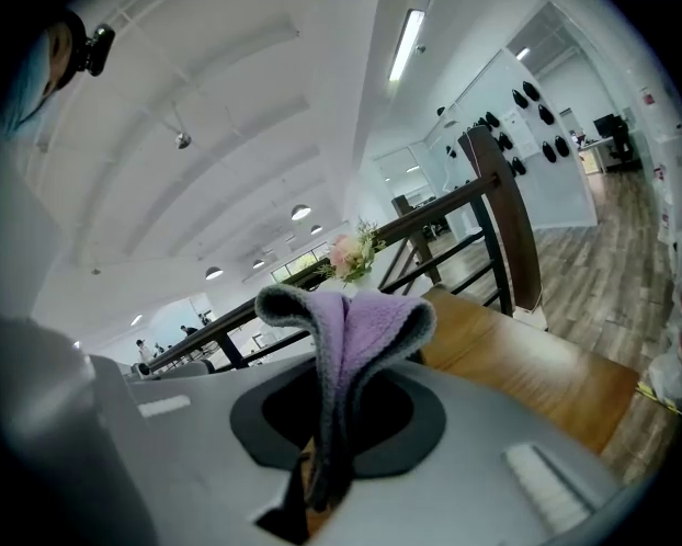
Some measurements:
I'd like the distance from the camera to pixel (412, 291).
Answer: 217.8 centimeters
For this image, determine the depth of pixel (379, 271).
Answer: 226.0 centimeters
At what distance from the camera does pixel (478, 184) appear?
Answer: 66.0 centimeters
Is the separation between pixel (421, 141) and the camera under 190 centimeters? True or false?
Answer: False
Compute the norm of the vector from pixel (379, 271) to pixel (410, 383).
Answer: 225.4 centimeters
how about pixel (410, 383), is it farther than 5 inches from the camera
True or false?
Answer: False
